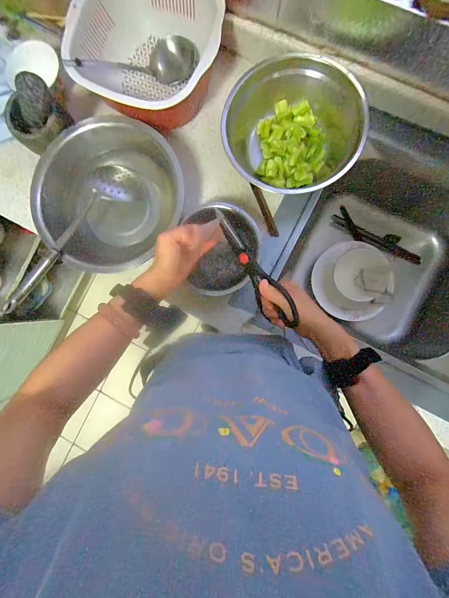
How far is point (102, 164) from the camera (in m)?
0.472
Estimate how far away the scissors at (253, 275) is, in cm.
39.4
